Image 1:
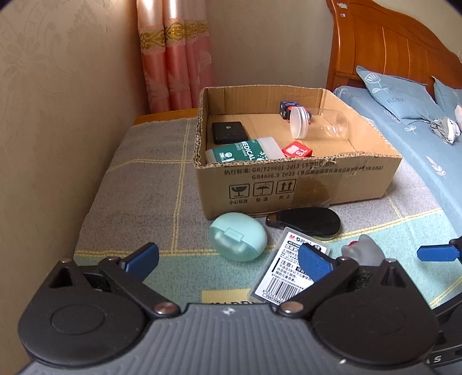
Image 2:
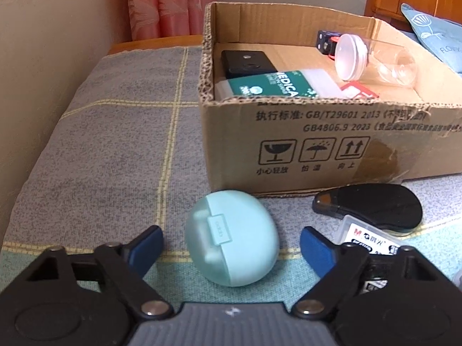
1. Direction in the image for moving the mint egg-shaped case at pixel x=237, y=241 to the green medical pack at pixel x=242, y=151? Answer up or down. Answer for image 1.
Up
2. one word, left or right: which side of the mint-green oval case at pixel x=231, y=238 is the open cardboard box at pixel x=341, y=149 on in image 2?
Right
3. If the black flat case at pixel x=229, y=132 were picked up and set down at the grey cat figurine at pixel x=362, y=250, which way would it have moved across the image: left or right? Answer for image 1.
Right
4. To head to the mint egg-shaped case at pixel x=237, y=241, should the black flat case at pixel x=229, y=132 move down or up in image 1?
Down
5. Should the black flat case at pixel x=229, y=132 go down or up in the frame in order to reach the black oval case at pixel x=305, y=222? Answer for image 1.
Down
